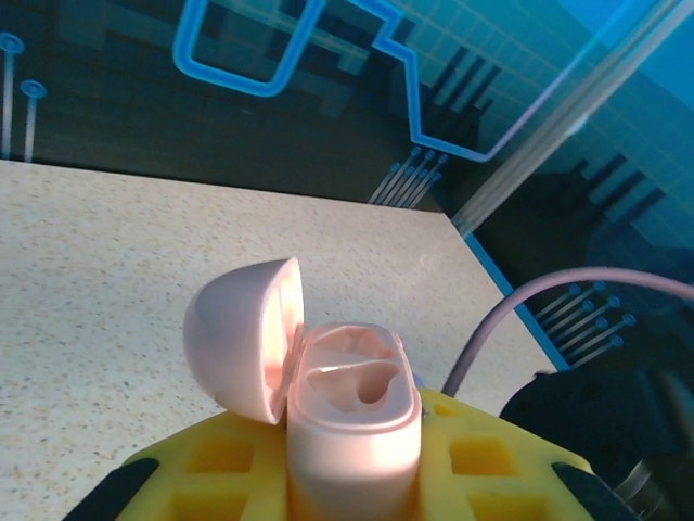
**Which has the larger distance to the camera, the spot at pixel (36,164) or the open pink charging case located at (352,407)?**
spot at pixel (36,164)

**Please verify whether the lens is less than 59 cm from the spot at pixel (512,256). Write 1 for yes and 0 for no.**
0

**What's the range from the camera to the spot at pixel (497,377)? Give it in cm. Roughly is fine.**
63

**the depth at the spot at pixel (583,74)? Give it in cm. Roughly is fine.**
73

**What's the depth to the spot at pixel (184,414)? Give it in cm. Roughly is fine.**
36

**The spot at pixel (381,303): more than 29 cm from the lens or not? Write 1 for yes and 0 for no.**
1

